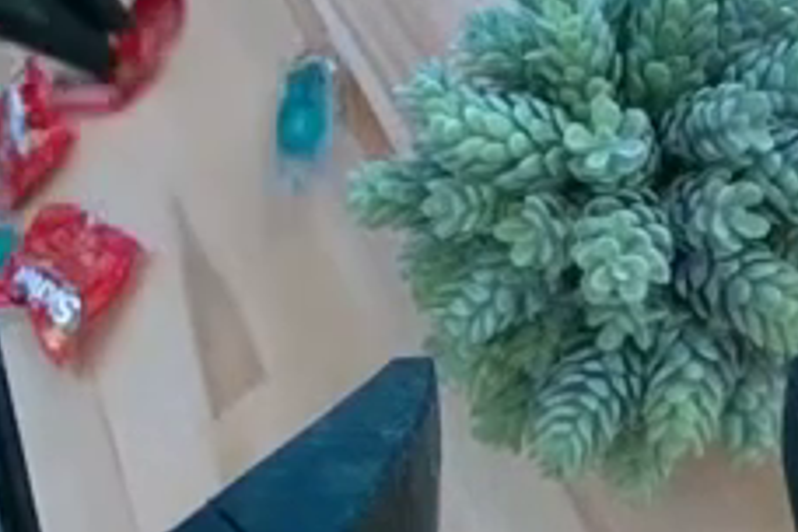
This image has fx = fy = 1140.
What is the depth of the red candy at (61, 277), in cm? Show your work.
Actual size ≈ 5.5 cm
Edges: (32, 315), (103, 224)
Size in the image = sqrt((103 - 32)^2 + (315 - 224)^2) = 115 px
Distance from the camera = focal length * actual size / size in the image = 1140 * 5.5 / 115 = 54.5 cm
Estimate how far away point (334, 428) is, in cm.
8.7
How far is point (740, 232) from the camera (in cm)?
24.7
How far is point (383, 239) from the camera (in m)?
0.453
